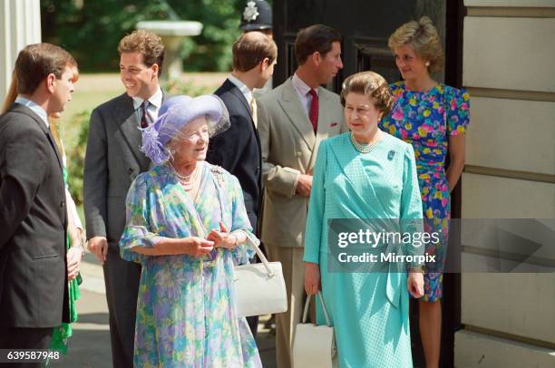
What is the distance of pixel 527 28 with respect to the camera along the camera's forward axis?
13.1 m

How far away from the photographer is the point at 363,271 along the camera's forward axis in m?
11.1

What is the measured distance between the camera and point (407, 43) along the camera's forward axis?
1314 centimetres

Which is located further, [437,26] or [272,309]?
[437,26]

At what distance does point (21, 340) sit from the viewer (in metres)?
10.1

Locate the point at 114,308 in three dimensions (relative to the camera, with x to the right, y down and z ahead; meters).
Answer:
(-0.87, 0.67, 12.30)

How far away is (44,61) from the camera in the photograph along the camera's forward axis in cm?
1017

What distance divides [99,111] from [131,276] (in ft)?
2.95

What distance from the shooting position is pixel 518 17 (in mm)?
13172

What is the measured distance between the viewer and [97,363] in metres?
14.8

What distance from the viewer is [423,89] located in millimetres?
13148

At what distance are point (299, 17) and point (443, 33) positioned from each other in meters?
2.31

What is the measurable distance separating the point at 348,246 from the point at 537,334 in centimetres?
270

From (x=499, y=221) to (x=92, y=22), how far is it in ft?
182

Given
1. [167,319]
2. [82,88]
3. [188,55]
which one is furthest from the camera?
[188,55]

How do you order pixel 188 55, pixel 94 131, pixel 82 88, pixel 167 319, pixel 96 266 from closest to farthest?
pixel 167 319 < pixel 94 131 < pixel 96 266 < pixel 82 88 < pixel 188 55

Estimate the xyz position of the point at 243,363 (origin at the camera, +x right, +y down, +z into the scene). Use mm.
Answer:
(-158, 834, 10641)

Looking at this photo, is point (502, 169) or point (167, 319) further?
point (502, 169)

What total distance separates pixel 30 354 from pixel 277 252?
3.59m

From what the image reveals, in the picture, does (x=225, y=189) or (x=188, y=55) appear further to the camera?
(x=188, y=55)

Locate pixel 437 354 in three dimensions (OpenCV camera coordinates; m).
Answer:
(0.92, 0.98, 13.17)

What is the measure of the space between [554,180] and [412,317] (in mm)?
1684

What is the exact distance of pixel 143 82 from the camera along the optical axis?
1215 cm
